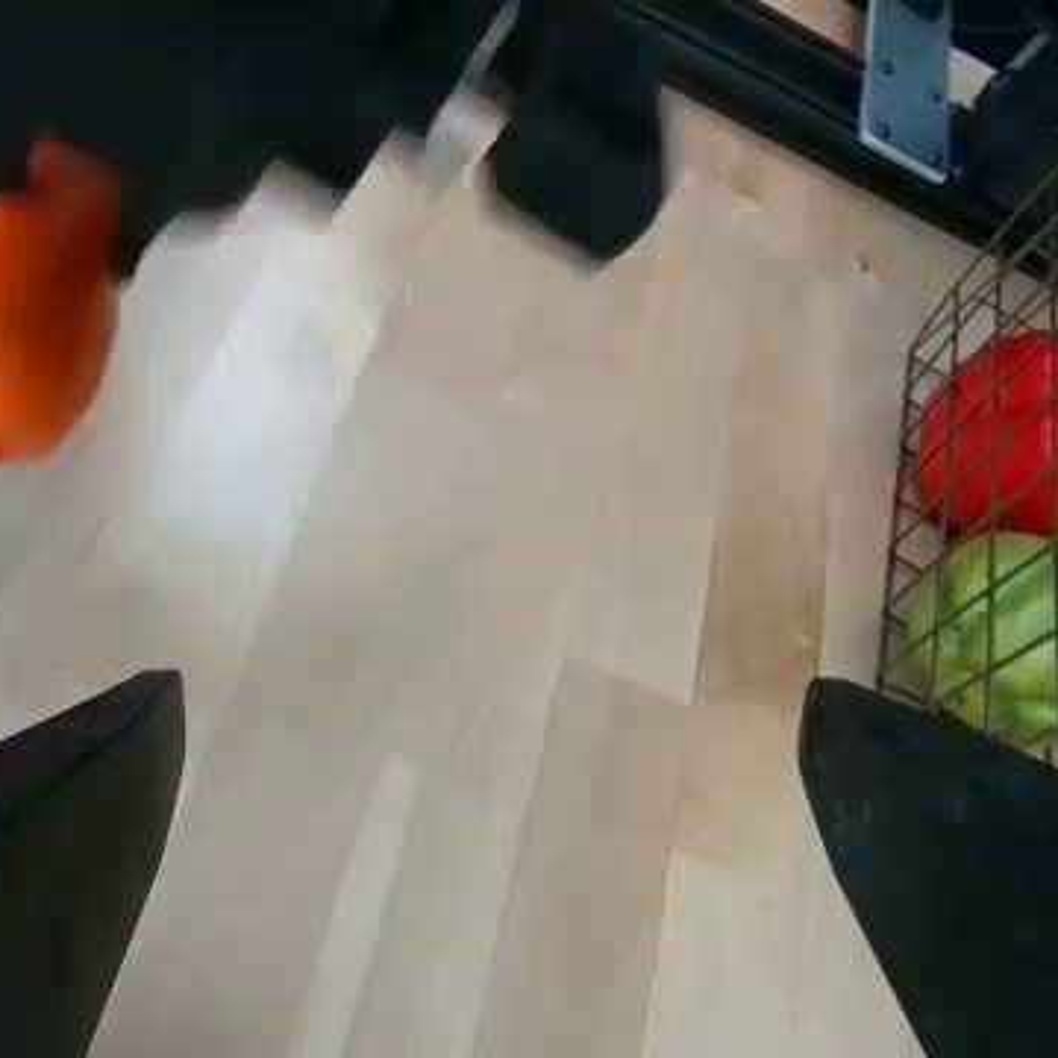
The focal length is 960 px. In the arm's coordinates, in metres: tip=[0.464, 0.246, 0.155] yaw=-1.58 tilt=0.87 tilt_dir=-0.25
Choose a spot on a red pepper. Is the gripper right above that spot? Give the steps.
Red pepper: at (1021, 412)
Where the gripper would land: (283, 890)
Error right in the picture: about 0.244 m
Error up in the picture: about 0.162 m
Picture right, in the arm's axes = (cos(yaw), sin(yaw)) = (cos(-1.58), sin(-1.58)) = (-0.009, -1.000)
Picture up, in the arm's axes = (-sin(yaw), cos(yaw)) = (1.000, -0.009)
Move = error right * picture right + error up * picture up = 0.244 * (-0.009, -1.000) + 0.162 * (1.000, -0.009) = (0.160, -0.245) m
Target = tip + move = (0.464, 0.246) + (0.160, -0.245) = (0.624, 0.001) m
Distance to move = sqrt(0.160^2 + (-0.245)^2) = 0.293 m
Lined up (within 0.02 m)? 0.293 >= 0.02, so no
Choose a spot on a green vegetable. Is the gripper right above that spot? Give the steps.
Green vegetable: at (985, 645)
Where the gripper would land: (283, 890)
Error right in the picture: about 0.213 m
Error up in the picture: about 0.077 m
Picture right, in the arm's axes = (cos(yaw), sin(yaw)) = (cos(-1.58), sin(-1.58)) = (-0.009, -1.000)
Picture up, in the arm's axes = (-sin(yaw), cos(yaw)) = (1.000, -0.009)
Move = error right * picture right + error up * picture up = 0.213 * (-0.009, -1.000) + 0.077 * (1.000, -0.009) = (0.075, -0.214) m
Target = tip + move = (0.464, 0.246) + (0.075, -0.214) = (0.539, 0.032) m
Distance to move = sqrt(0.075^2 + (-0.214)^2) = 0.227 m
Lined up (within 0.02 m)? 0.227 >= 0.02, so no
